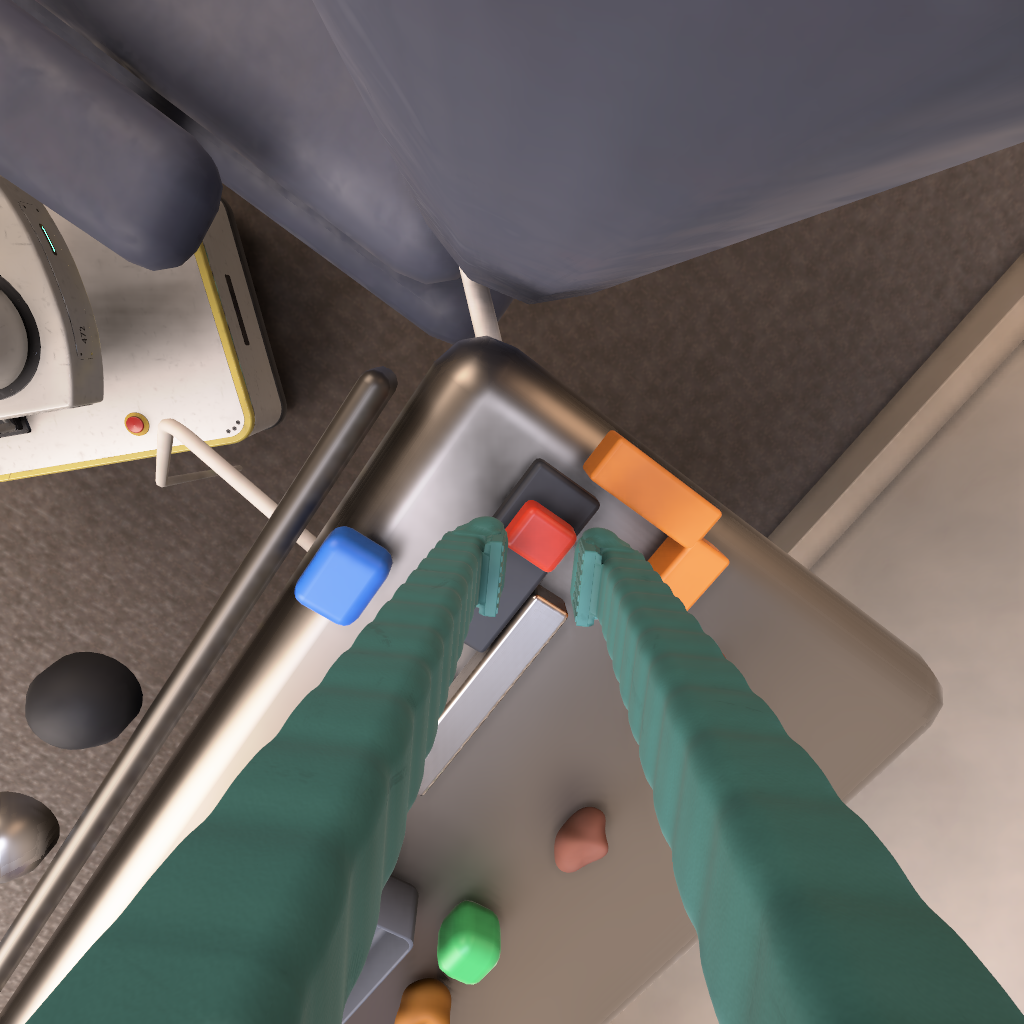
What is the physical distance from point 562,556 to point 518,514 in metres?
0.036

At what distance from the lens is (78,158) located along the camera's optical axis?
43.1 cm

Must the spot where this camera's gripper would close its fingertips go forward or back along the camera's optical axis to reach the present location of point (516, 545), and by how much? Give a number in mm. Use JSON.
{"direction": "forward", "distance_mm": 23}

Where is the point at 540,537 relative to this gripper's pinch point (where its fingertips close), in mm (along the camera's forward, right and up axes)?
(22, 2, 16)

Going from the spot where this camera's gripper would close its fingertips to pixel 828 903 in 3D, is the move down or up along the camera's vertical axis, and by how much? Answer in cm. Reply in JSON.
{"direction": "down", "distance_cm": 1.8}

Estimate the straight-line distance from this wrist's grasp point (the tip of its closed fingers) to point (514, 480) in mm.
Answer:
81

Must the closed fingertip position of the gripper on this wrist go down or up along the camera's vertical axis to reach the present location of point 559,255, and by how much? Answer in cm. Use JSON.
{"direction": "up", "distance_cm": 13.2}

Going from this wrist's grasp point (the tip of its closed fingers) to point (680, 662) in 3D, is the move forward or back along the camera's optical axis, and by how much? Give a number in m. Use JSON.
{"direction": "back", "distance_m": 0.159}

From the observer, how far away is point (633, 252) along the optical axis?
18.7 centimetres

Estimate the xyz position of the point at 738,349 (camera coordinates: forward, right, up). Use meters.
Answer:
(1.424, 0.578, 0.415)

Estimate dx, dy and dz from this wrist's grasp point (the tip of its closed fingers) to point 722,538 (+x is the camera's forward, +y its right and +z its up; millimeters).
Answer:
(88, 132, 12)

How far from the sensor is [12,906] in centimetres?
185.9

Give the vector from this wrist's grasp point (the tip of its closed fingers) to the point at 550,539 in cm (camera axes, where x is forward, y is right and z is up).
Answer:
(2.3, 0.8, 1.4)

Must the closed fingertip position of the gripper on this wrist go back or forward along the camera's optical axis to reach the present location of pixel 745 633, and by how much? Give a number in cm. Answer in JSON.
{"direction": "forward", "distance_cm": 10.6}

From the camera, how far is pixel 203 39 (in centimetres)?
48.7

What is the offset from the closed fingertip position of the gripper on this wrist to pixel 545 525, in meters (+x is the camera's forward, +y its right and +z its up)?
(0.020, 0.004, 0.023)

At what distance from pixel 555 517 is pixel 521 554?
0.098 feet

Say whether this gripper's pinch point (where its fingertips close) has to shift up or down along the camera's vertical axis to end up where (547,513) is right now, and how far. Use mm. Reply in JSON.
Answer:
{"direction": "up", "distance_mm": 30}

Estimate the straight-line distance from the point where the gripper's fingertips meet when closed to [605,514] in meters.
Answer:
0.091

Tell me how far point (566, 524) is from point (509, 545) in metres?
0.037
